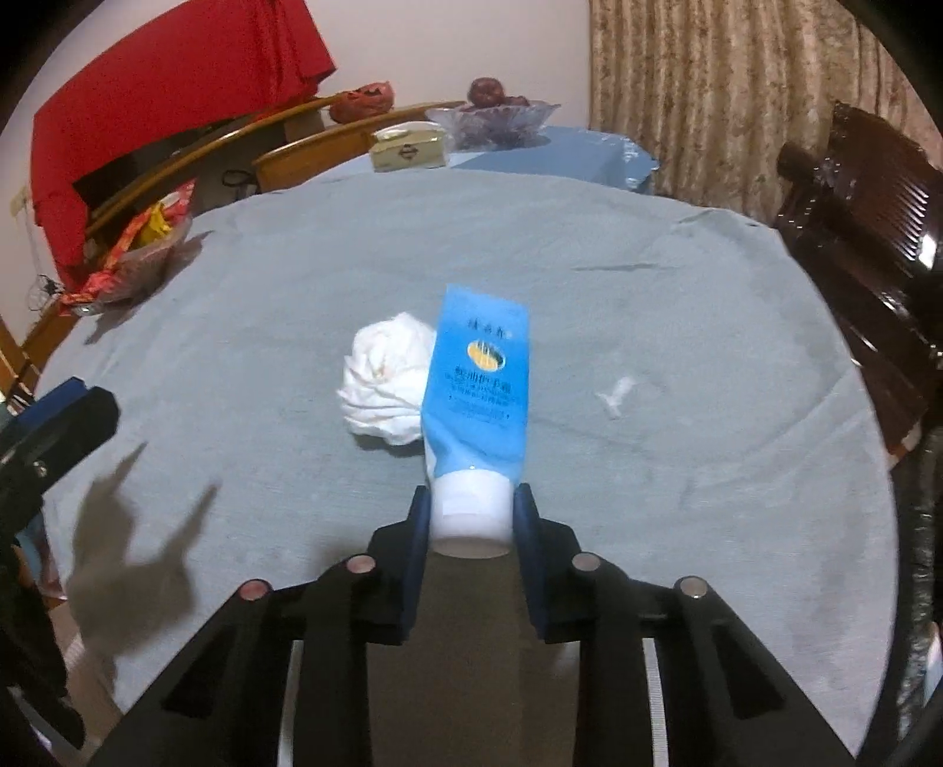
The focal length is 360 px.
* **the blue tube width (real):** 0.04 m.
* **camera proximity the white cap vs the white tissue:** The white cap.
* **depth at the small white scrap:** 0.16 m.
